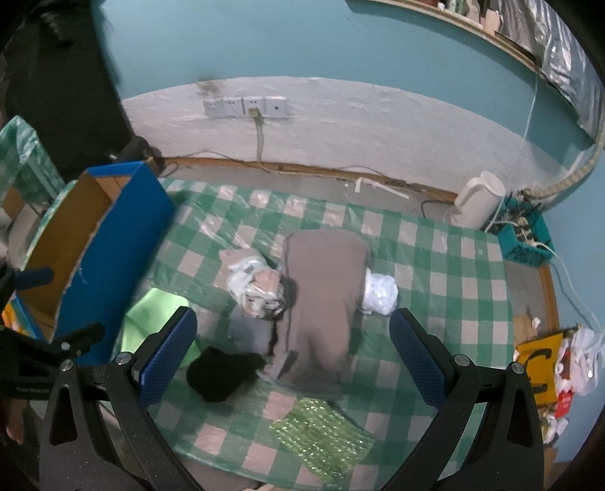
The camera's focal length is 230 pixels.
Operator: How far does point (362,328) lie from the point of view of this shot? [mm]
Robot: around 277 mm
Operator: How far does point (250,224) lie from the point of view of this shot? [mm]
Robot: around 352 mm
Operator: How far does point (129,167) lie from the point of view of this shot? [mm]
Robot: around 292 mm
Operator: How far does point (101,232) lie from the point of view of this shot? [mm]
Robot: around 221 mm
Operator: How far does point (154,353) lie from the point of view of this shot? [mm]
Robot: around 66 mm
Operator: How far does point (177,247) lie from the point of view of this shot? [mm]
Robot: around 323 mm
Operator: From this vantage point, how far off is point (262,285)? [mm]
Robot: around 234 mm
Operator: Point (362,328) from point (101,232), distance? [mm]
Robot: around 356 mm
